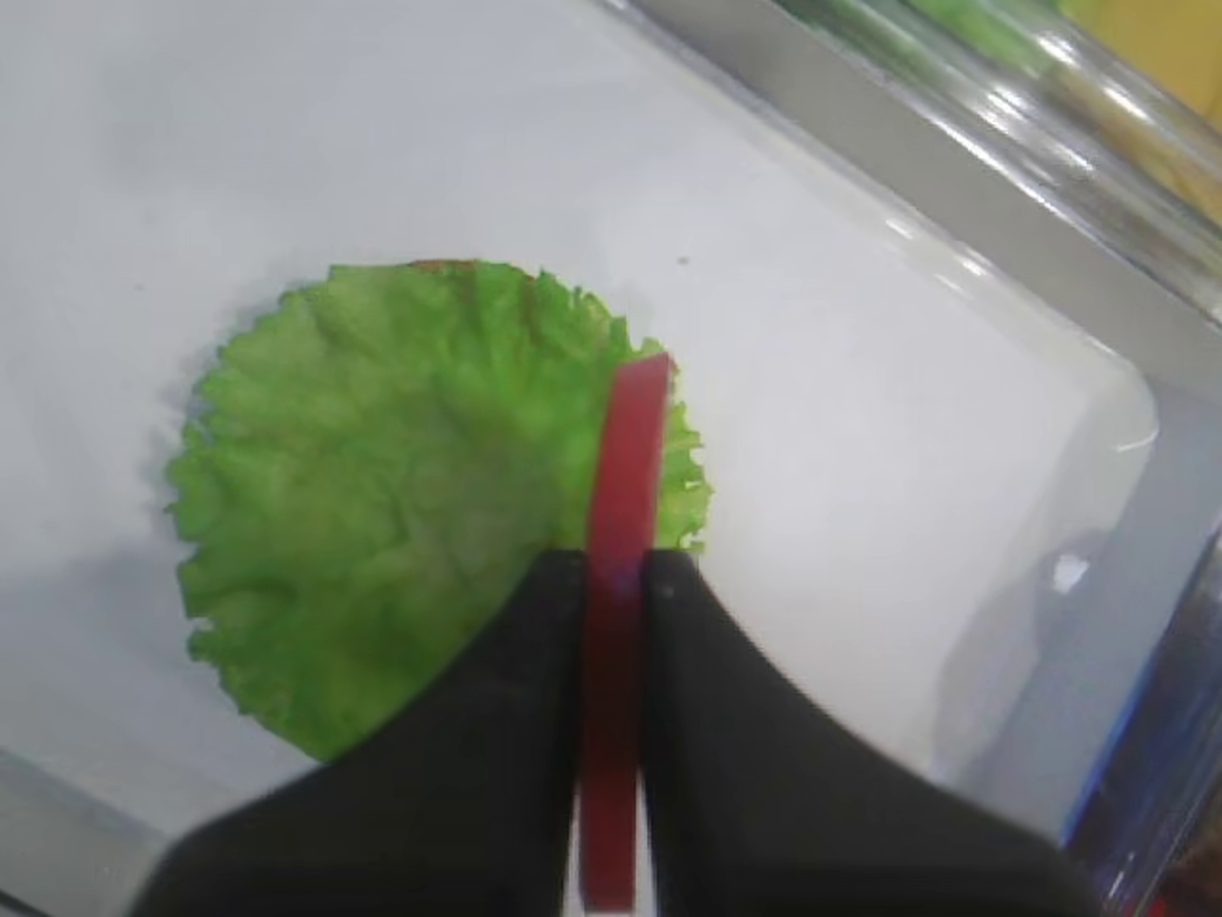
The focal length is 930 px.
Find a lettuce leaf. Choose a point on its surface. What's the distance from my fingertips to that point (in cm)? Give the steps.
Where the fingertips would meet: pixel (613, 620), depth ≈ 12.2 cm
Lettuce leaf: pixel (382, 516), depth ≈ 20.4 cm
Ahead = object depth - fingertip depth = 20.4 - 12.2 = 8.2 cm
Right of the fingertips ≈ -5.1 cm
Down from the fingertips ≈ -0.6 cm
Straight-line distance = √(ahead² + right² + down²) = √(8.2² + (-5.1)² + (-0.6)²) = 9.7 cm
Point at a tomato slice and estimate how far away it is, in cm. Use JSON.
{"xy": [623, 574], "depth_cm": 11.5}
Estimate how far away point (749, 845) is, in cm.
5.5
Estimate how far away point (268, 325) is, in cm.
20.0
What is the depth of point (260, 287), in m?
0.22
